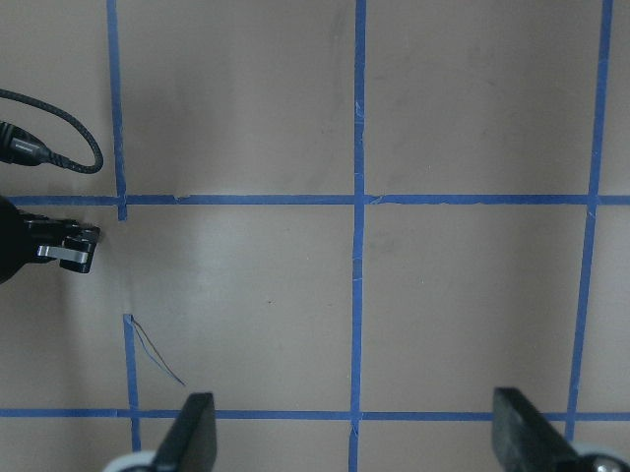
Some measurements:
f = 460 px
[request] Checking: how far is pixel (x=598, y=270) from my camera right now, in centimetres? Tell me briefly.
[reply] Along the camera's viewing axis, pixel (x=598, y=270) is 47.7 centimetres out.
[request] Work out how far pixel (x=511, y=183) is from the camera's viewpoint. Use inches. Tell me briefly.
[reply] The camera sees pixel (x=511, y=183) at a depth of 18.3 inches.
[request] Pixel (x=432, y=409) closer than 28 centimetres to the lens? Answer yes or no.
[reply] No
